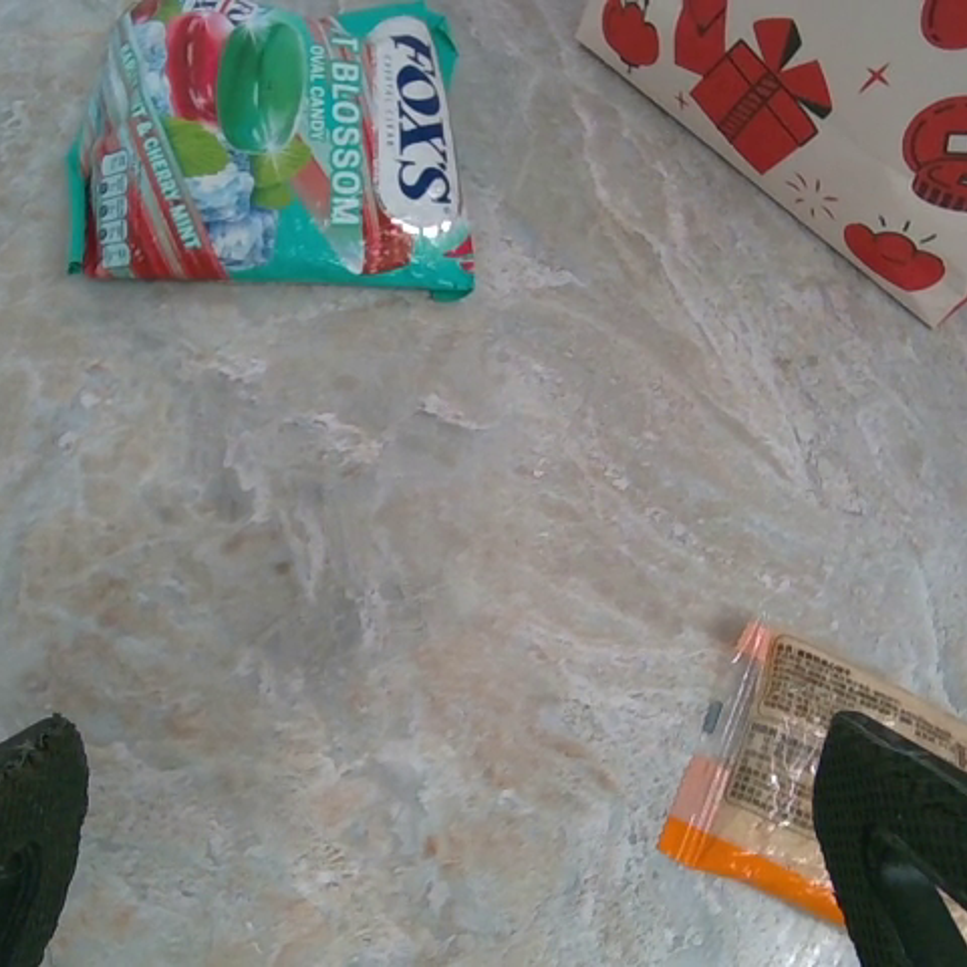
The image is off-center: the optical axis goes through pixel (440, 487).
### In centimetres, how far is the packet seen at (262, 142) from the fingertips along x, y and z, given camera axes x right, y down, z forward? Positive values mean it lies in that axis's positive direction from the fingertips.
(-6.4, -15.5, 18.3)

